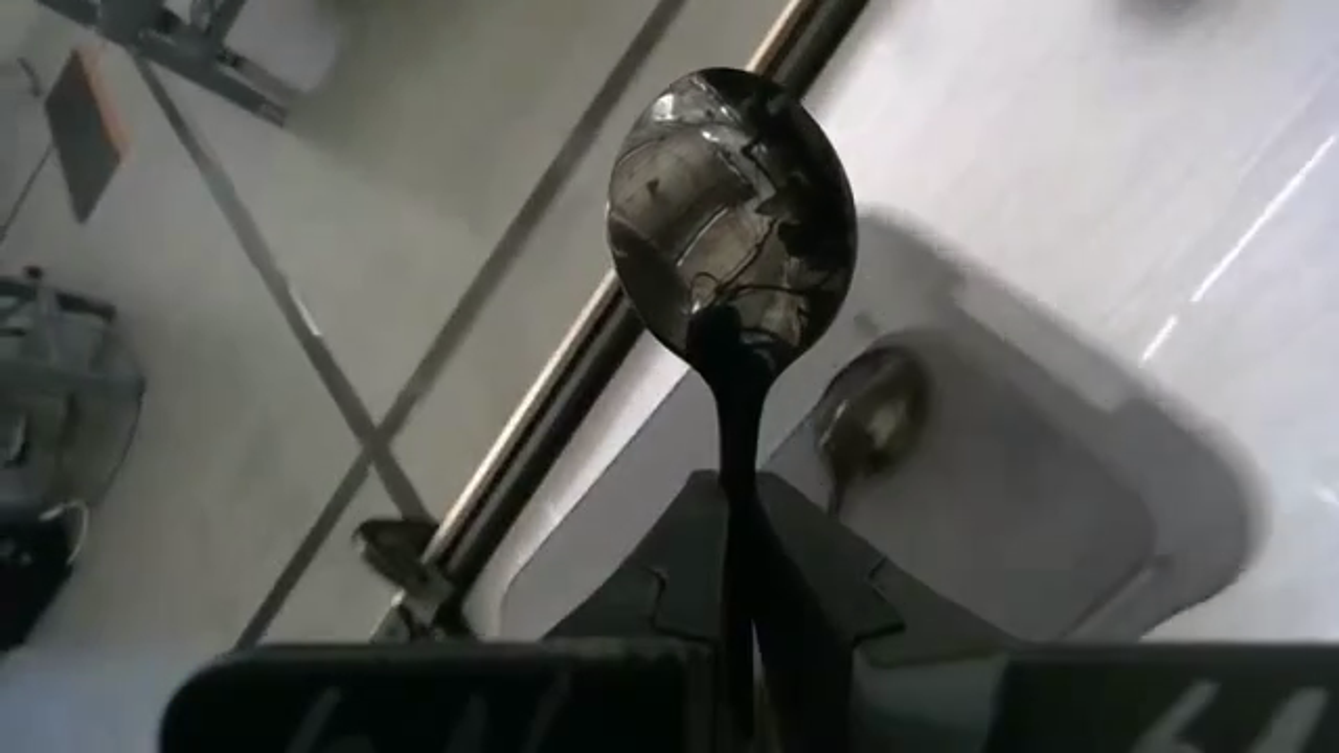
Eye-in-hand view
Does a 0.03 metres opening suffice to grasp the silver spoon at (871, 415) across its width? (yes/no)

No.

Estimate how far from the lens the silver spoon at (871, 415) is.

260 millimetres.

